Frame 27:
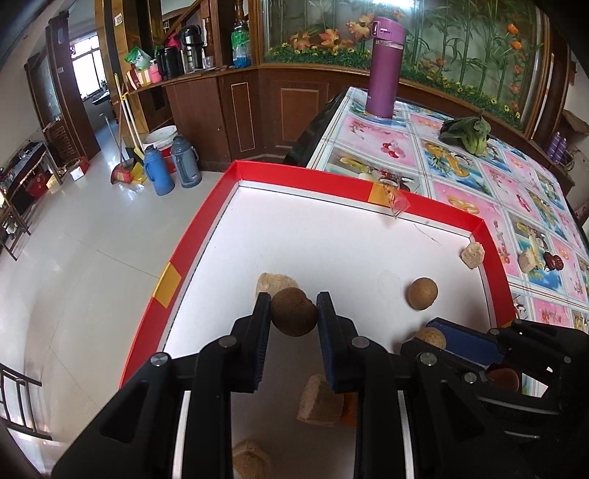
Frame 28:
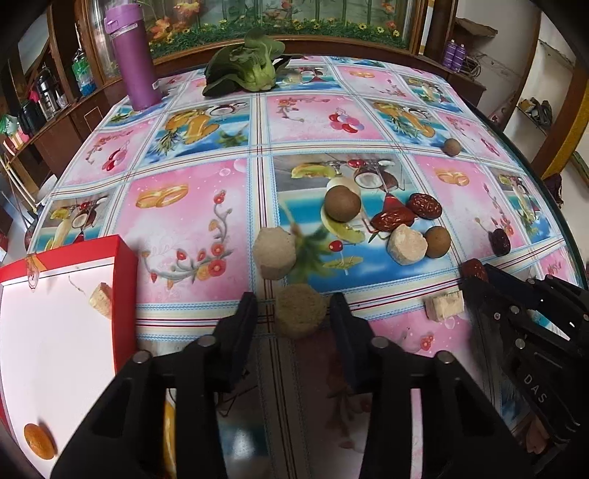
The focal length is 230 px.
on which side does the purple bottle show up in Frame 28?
Left
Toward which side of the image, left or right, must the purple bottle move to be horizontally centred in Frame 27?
Left
